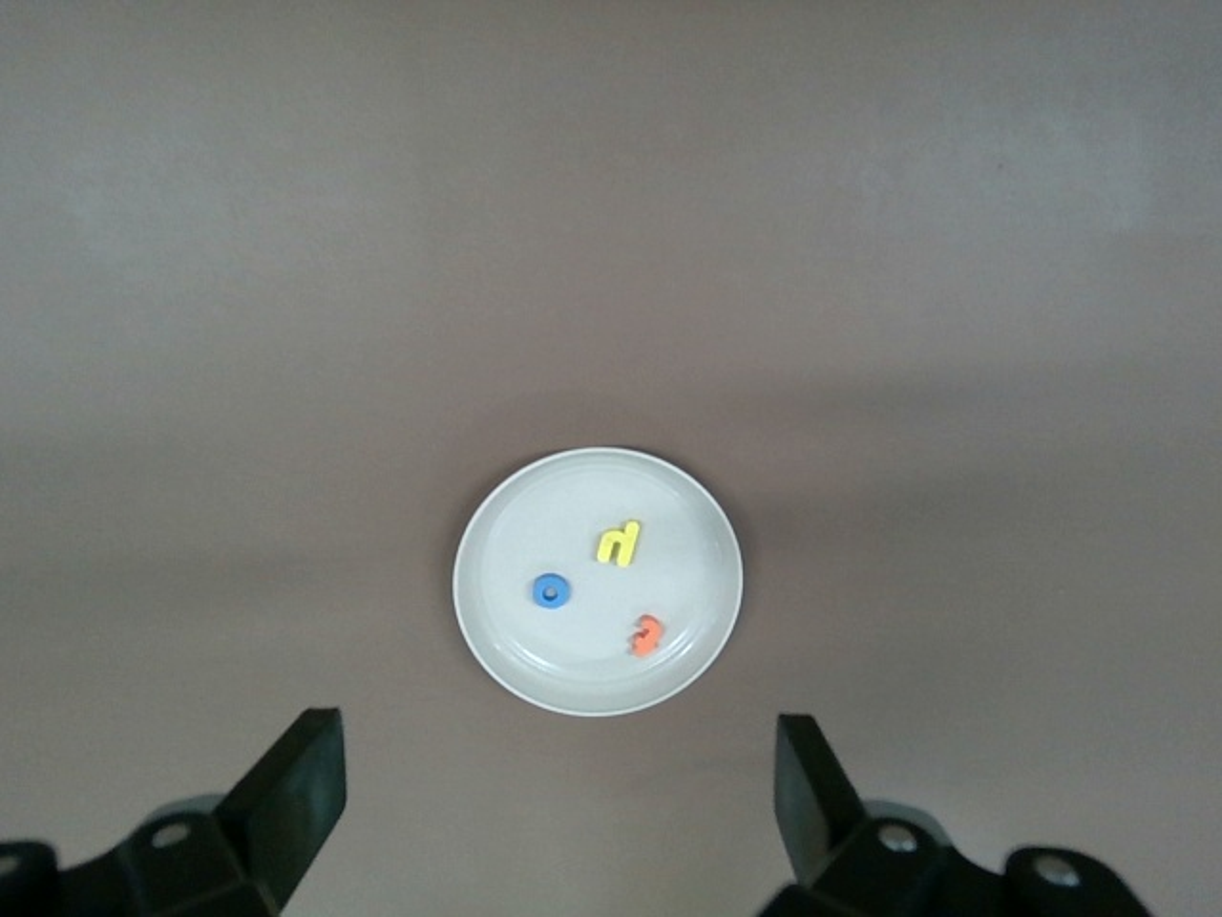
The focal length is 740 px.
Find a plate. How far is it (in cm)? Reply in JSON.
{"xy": [600, 562], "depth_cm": 52.3}
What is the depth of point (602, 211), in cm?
46.8
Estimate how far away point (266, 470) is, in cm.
49.4
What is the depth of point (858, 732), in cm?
57.7
